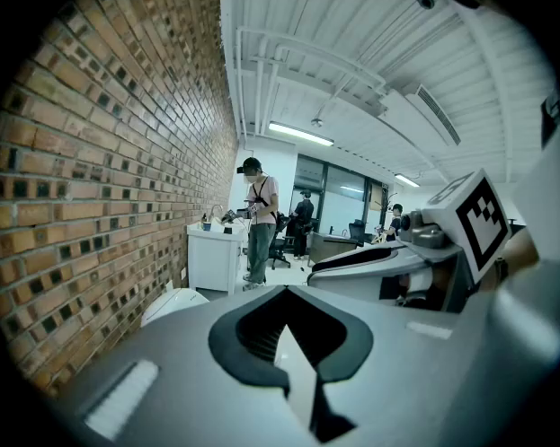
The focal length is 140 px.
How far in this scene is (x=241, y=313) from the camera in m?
0.065

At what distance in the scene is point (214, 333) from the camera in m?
0.049

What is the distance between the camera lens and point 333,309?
0.221ft

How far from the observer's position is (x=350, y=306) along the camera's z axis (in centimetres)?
6.8

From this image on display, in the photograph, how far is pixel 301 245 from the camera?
3294mm

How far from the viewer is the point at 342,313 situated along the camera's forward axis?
63 mm

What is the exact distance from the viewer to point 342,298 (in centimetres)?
7.8

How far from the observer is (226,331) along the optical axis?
0.051 metres
